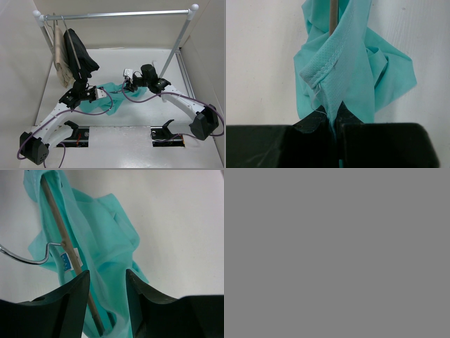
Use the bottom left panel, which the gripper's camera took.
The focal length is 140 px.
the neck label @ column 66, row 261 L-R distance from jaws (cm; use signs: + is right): -5.0
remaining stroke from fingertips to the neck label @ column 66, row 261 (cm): 1.9
